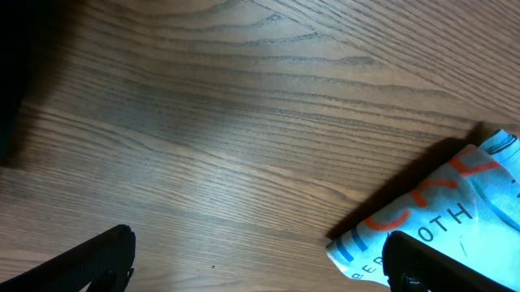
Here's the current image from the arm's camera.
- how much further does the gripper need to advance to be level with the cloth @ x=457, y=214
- 0.114 meters
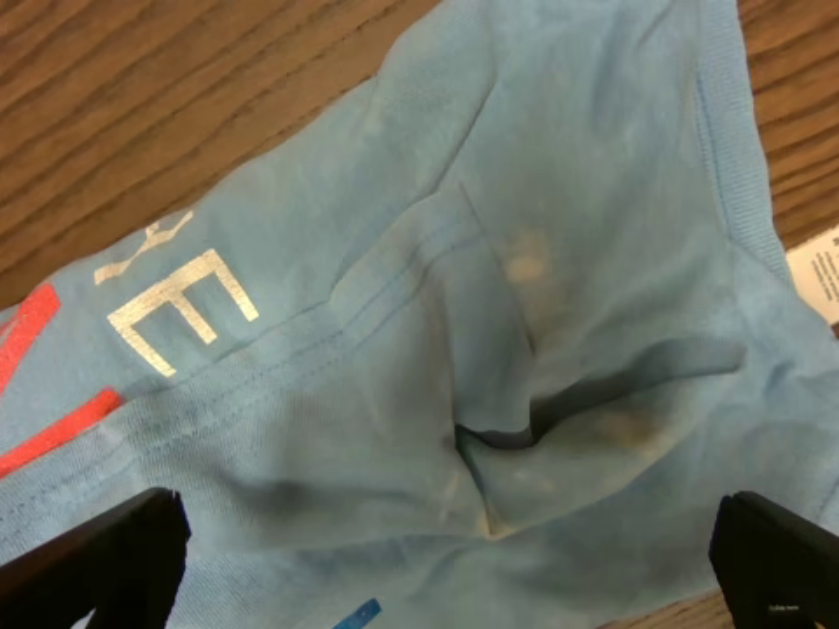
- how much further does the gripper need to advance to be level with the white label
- 0.090 meters
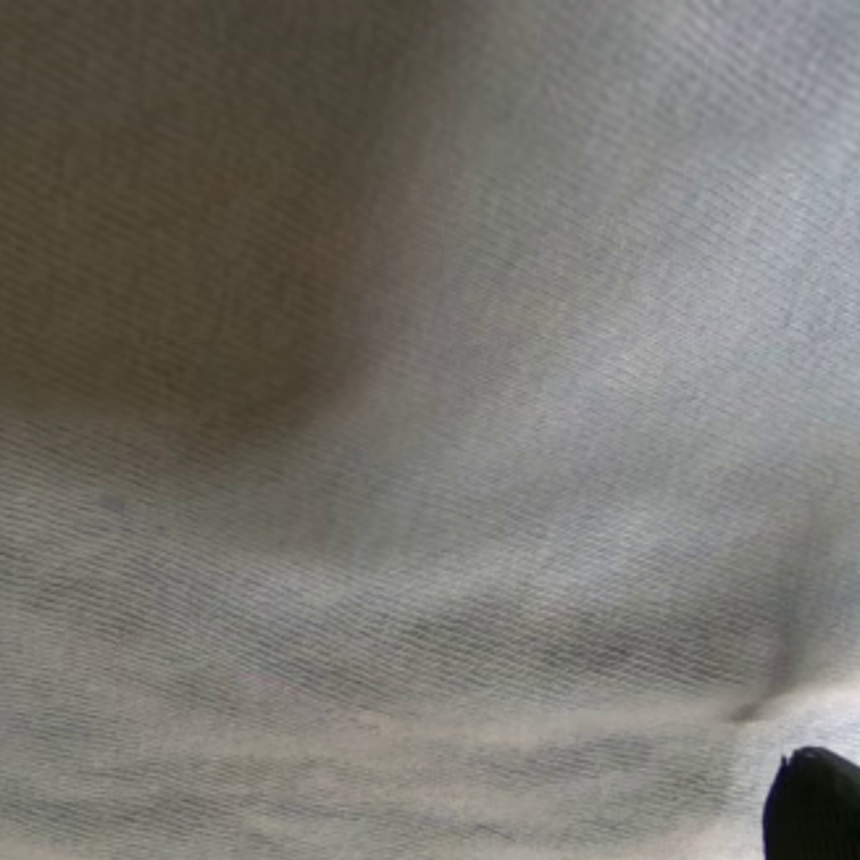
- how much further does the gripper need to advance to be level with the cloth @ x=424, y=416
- 0.006 meters
